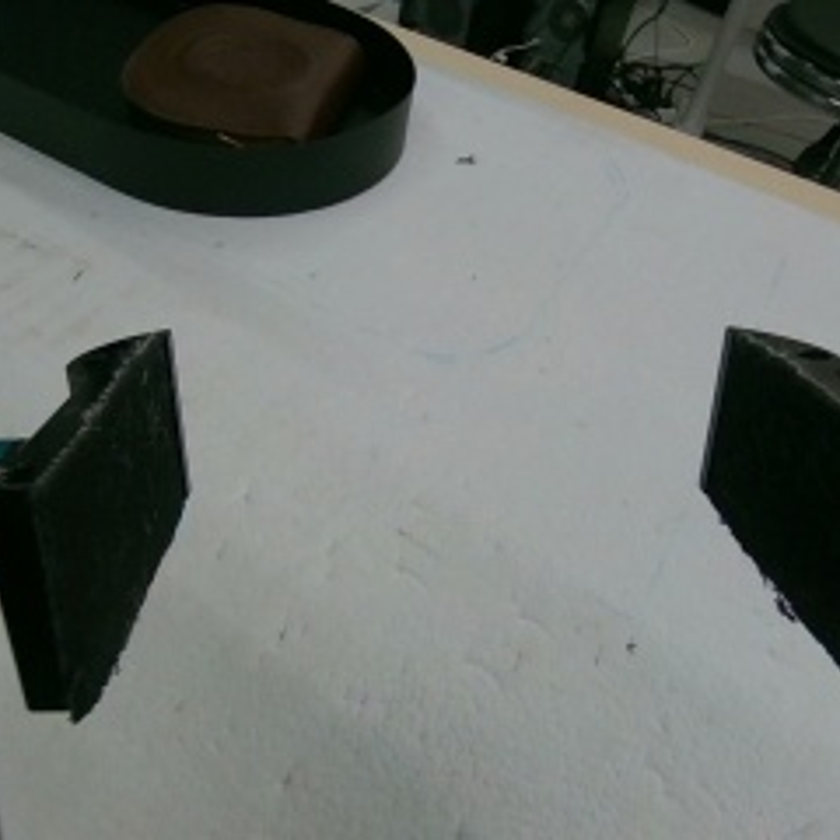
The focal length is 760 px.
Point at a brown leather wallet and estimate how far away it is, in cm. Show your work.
Location: (243, 75)
Edge pixels: (141, 45), (343, 102)
Size in pixels = √((343 - 141)² + (102 - 45)²) = 210 px
Physical size ≈ 8.7 cm
Depth = focal length × physical size / size in pixels = 760 × 8.7 / 210 = 31.5 cm
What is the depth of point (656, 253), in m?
0.310
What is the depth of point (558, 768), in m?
0.167
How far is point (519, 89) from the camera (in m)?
0.428
